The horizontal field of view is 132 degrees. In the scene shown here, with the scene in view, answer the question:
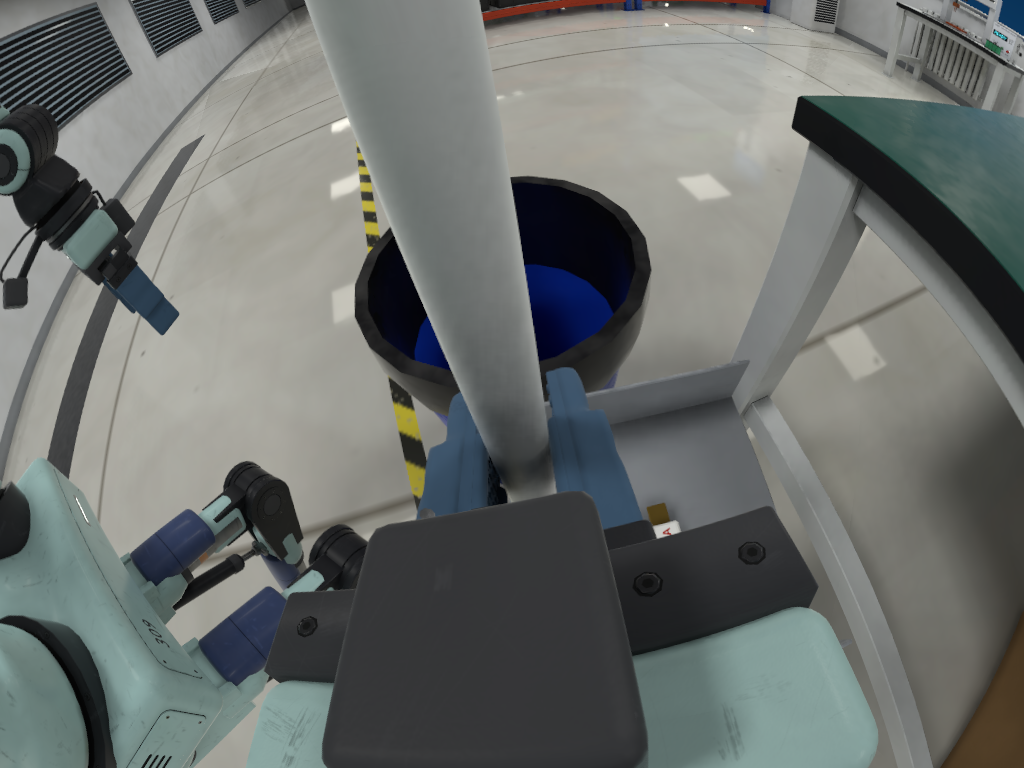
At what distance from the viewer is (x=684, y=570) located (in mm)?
62

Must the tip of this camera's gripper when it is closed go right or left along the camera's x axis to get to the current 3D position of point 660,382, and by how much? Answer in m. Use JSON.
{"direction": "right", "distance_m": 0.129}

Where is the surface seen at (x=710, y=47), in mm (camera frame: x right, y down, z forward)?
(1452, -2461, 2358)

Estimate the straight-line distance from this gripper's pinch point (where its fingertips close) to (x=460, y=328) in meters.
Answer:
0.09

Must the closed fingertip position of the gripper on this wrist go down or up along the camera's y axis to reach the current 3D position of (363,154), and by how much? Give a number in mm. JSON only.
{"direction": "up", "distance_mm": 38}

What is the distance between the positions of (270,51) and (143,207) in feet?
17.79

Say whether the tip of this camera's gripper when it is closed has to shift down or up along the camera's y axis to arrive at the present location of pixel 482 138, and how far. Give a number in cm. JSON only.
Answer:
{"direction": "up", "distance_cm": 3.8}

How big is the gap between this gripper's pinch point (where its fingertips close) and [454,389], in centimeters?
32.6

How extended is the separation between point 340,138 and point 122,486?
2043 mm

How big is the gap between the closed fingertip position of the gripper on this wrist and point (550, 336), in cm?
81.0

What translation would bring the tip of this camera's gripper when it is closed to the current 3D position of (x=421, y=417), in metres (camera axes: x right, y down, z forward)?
(-0.226, 0.072, 0.915)

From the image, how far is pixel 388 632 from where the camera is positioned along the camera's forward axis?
42 mm

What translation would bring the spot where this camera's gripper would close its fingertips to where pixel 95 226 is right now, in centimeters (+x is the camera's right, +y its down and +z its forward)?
(-35.5, -14.3, 8.1)

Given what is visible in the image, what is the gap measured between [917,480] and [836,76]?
3147 mm

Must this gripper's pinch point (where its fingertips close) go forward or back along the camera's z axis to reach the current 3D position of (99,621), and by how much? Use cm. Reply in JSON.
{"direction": "forward", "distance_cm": 4.1}

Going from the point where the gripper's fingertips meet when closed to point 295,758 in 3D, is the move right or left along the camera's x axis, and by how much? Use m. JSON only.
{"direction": "left", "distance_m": 0.036}

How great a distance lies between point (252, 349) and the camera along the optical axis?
1.30 metres

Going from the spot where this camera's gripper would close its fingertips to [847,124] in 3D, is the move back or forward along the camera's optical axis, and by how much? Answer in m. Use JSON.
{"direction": "forward", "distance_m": 0.105}

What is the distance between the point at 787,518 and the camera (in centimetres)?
80.5

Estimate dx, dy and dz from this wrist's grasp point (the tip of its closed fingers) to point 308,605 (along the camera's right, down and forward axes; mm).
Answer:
(-43, 33, -86)
